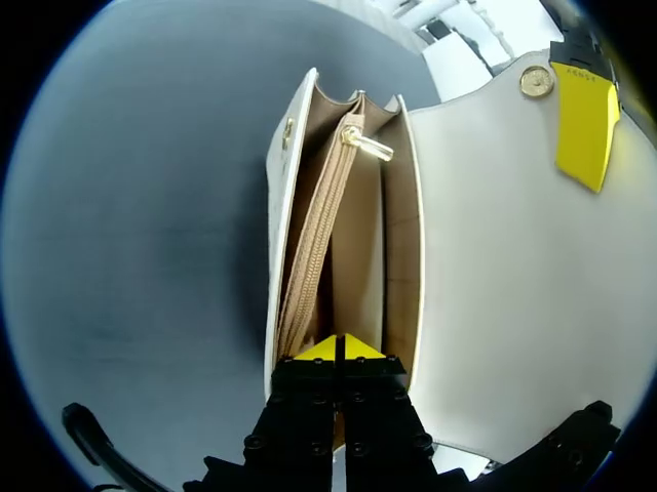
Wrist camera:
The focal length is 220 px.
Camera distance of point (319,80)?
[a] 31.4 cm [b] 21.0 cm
b

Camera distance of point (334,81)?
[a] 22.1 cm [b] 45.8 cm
a

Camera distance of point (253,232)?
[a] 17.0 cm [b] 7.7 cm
a

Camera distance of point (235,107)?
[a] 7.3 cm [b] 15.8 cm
b

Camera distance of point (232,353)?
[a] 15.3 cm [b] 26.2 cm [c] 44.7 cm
a

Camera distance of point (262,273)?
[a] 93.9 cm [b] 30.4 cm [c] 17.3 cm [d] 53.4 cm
c

